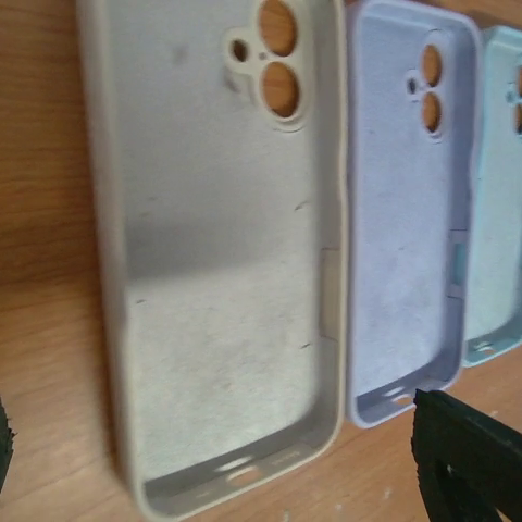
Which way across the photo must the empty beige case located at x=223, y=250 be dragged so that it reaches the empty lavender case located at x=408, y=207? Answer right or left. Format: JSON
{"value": "right"}
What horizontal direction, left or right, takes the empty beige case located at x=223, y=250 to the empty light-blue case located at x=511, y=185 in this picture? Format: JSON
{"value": "right"}
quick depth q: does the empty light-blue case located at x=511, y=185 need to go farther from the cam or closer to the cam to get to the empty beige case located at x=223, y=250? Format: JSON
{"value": "closer"}
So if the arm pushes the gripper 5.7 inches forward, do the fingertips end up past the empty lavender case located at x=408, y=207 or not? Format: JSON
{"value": true}
